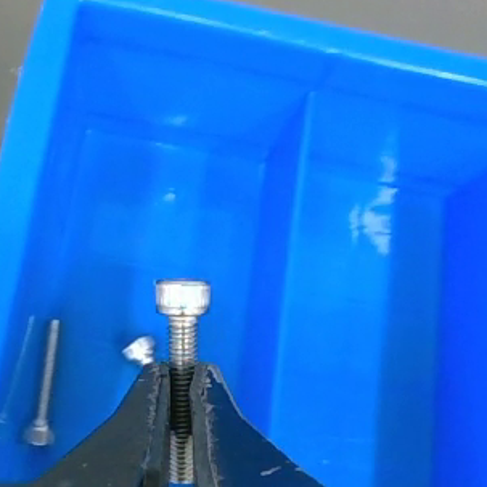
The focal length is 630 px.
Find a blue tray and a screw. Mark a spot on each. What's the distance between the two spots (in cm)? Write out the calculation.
Blue tray: at (434, 237), depth ≈ 27.2 cm
Screw: at (180, 298), depth ≈ 14.4 cm
Offset in the image plane ≈ 11.4 cm
Depth offset = 27.2 - 14.4 = 12.8 cm
Straight-line distance = √(offset in the image plane² + depth offset²) = √(11.4² + 12.8²) = 17.1 cm
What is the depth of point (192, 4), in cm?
19.2
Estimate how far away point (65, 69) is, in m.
0.189
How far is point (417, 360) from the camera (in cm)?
25.9
